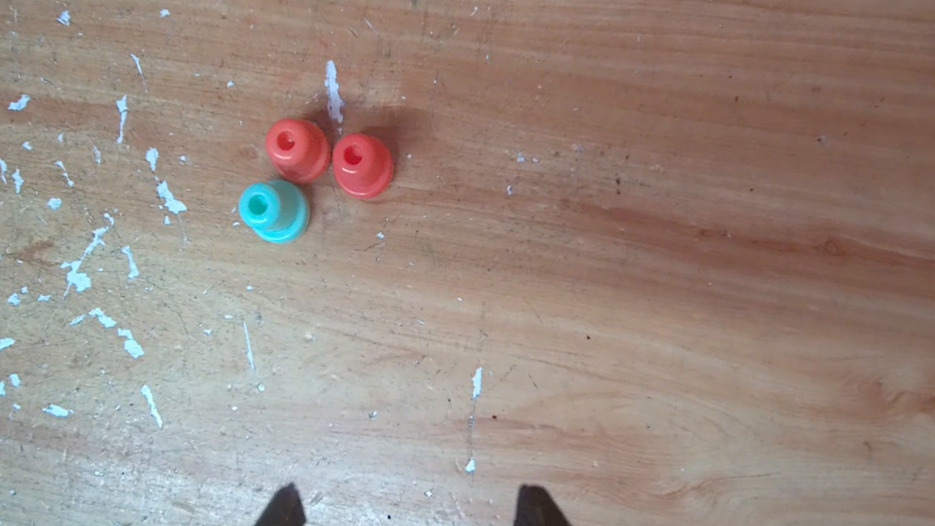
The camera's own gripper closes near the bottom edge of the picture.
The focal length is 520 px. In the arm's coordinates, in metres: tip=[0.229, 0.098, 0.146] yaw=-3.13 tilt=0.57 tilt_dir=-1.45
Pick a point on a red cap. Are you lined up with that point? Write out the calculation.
Red cap: pixel (362, 155)
Spot straight below the gripper: (434, 380)
Error right in the image ≈ -0.029 m
Error up in the image ≈ 0.089 m
Image right, in the arm's axes = (cos(yaw), sin(yaw)) = (cos(-3.13), sin(-3.13)) = (-1.000, -0.012)
Image up, in the arm's axes = (-sin(yaw), cos(yaw)) = (0.012, -1.000)
Move = error right × image right + error up × image up = -0.029 × (-1.000, -0.012) + 0.089 × (0.012, -1.000) = (0.030, -0.089) m
New position = tip + move = (0.229, 0.098) + (0.030, -0.089) = (0.259, 0.009) m
Distance to move = √(0.030² + (-0.089)²) = 0.094 m
Lined up (within 0.02 m)? 0.094 ≥ 0.02, so no
